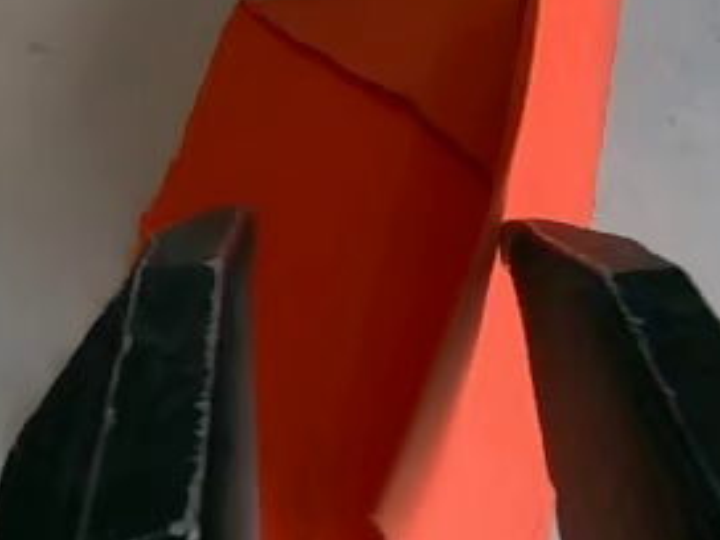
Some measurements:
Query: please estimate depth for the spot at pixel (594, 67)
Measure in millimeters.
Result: Maybe 169 millimeters.
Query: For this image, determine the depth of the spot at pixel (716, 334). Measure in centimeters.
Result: Close to 7.6 centimeters.
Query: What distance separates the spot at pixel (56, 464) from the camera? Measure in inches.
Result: I'd say 2.6 inches.
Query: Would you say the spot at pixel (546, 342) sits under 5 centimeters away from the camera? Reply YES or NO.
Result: NO
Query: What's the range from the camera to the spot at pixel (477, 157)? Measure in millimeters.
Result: The depth is 129 millimeters.
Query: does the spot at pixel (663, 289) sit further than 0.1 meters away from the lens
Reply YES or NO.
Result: NO
